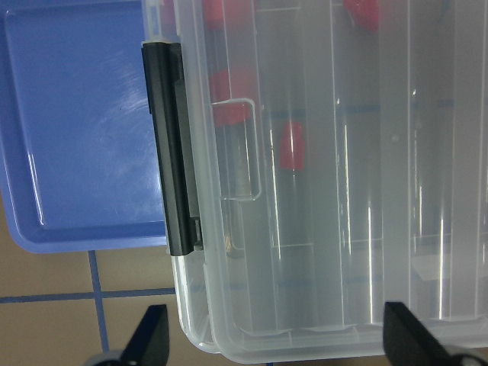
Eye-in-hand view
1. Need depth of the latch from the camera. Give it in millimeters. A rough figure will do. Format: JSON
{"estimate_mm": 286}
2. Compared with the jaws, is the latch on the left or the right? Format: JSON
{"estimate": "left"}
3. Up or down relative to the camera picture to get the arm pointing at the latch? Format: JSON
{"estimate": "up"}
